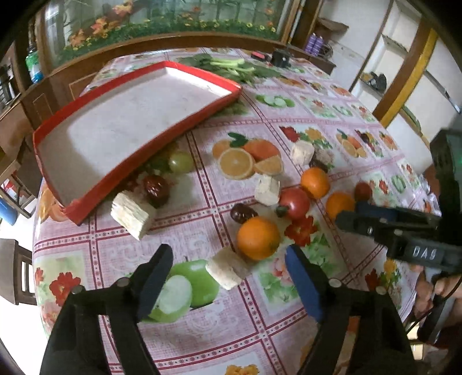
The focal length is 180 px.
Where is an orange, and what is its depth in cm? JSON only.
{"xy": [259, 238], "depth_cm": 12.9}
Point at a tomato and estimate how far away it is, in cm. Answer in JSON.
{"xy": [294, 201], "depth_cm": 15.6}
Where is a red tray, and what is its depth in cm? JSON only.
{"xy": [97, 140], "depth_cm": 17.1}
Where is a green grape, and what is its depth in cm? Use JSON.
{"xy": [180, 161], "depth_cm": 16.7}
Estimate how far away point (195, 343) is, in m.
0.103
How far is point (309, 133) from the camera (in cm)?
26.0
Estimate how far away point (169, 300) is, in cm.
11.8
